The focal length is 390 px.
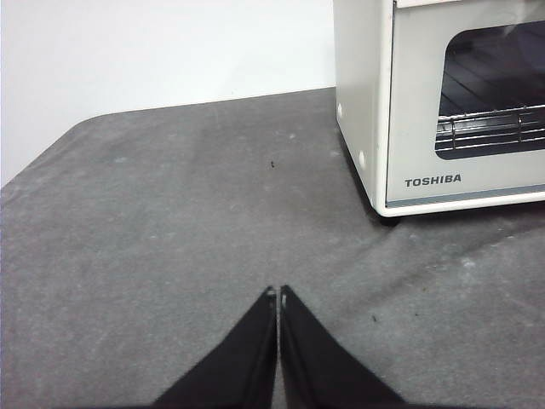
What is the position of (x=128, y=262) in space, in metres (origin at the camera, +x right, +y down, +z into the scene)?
(-0.130, 0.050, 0.335)

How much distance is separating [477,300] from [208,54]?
1.842 ft

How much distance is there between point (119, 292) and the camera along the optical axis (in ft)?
1.001

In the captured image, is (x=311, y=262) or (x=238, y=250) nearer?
(x=311, y=262)

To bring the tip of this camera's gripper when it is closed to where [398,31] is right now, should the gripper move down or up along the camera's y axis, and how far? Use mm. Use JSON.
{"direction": "up", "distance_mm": 134}

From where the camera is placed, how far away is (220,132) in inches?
22.40

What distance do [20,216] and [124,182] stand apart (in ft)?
0.373

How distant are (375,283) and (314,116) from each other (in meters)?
0.352

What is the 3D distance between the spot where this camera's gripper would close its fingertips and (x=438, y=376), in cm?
14.6

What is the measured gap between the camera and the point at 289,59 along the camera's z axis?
66.0 cm

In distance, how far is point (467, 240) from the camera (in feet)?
1.016

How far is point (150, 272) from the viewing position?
1.056 feet

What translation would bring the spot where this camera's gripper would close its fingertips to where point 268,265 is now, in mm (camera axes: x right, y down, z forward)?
(-9, 19, 189)

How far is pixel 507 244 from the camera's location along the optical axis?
0.299 m

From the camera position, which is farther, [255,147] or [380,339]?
[255,147]

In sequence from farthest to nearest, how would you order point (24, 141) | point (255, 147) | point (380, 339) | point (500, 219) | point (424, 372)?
point (24, 141)
point (255, 147)
point (500, 219)
point (380, 339)
point (424, 372)

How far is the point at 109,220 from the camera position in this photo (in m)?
0.398

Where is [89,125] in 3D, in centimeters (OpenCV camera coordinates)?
(-32.1, -13.5, 66.1)

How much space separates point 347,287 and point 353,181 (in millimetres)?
154

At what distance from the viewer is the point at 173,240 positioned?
35.6 centimetres

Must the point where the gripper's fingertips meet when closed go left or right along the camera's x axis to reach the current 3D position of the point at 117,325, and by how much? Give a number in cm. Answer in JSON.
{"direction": "left", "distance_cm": 11.6}

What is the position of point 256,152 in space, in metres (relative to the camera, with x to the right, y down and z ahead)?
(-0.029, -0.068, 0.497)

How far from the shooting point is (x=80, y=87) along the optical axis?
0.672 m

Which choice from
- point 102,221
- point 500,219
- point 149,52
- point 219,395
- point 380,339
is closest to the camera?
point 219,395

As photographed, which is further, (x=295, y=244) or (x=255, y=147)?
(x=255, y=147)

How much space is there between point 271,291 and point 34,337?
24.4 cm

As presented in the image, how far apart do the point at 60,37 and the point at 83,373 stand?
585 millimetres
